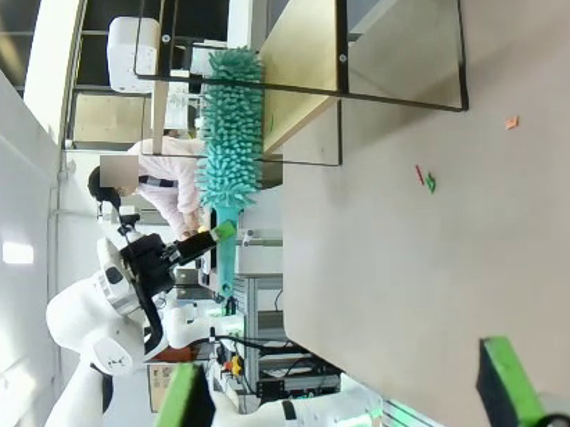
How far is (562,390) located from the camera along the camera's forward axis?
0.375 metres

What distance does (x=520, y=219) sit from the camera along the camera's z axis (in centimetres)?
44.4

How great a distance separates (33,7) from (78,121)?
157.8 cm

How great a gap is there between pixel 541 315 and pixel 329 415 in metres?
0.732

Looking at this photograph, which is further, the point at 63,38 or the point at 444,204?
the point at 63,38

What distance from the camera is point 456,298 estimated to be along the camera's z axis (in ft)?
1.798

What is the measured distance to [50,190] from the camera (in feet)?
17.858

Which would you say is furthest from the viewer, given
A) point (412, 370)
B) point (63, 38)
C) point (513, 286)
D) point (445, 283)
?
point (63, 38)

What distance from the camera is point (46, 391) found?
16.064ft

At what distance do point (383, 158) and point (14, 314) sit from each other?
4373 mm

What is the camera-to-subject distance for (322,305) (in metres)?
0.994

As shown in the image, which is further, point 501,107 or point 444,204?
point 444,204

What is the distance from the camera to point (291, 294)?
1215 mm

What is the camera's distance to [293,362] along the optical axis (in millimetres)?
2747

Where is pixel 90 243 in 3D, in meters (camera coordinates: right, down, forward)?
(-2.373, 0.364, 5.772)

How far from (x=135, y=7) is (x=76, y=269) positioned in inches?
134.48

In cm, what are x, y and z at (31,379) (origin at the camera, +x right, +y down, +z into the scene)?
(-257.9, 165.3, 439.2)

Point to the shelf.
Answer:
(341, 17)
